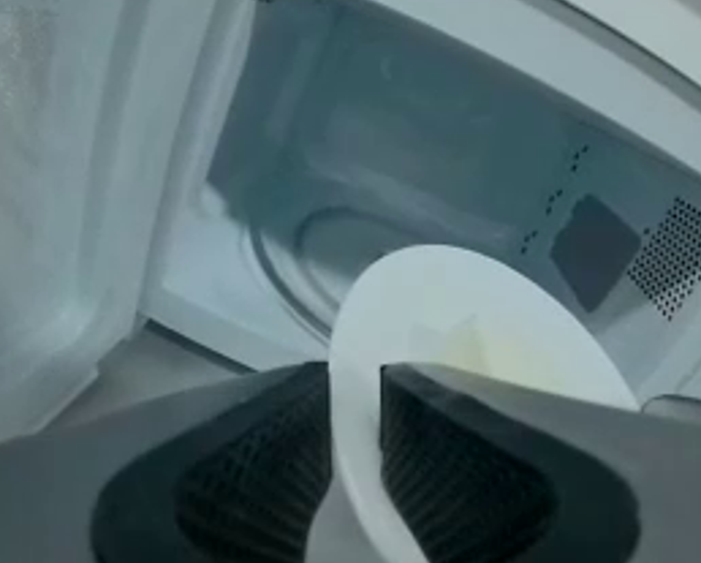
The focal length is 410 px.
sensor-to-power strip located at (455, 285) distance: Power strip not found
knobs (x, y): No knobs in this image
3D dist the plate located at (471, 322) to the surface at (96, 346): 7 in
